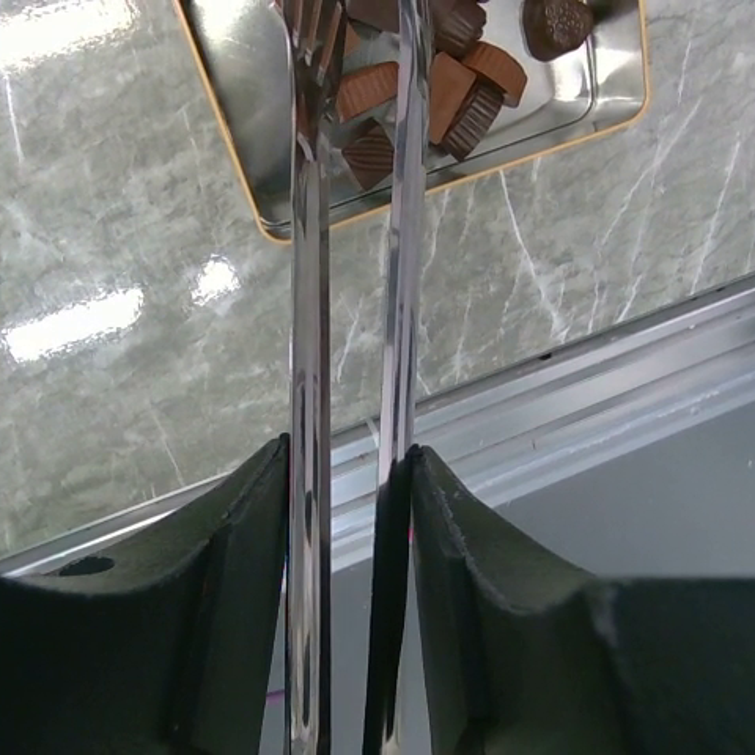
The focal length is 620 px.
**Question:** So if I just push forward from here, do I pass within 5 cm of the chocolate near [556, 24]?
**Answer:** no

**Question:** Tool tip moves 30 cm along its heading. Still short of the chocolate near [556, 24] afterwards?
**Answer:** no

